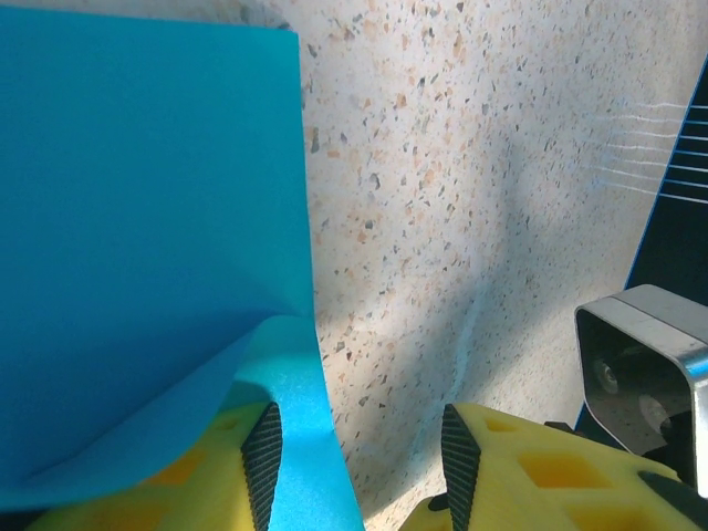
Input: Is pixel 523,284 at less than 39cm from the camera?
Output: yes
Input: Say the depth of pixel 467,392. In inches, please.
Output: Maybe 7.7in.
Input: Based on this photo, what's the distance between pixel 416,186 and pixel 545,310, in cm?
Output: The distance is about 17.8cm.
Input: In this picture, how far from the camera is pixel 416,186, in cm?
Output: Roughly 11.5cm from the viewpoint.
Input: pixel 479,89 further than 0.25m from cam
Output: no
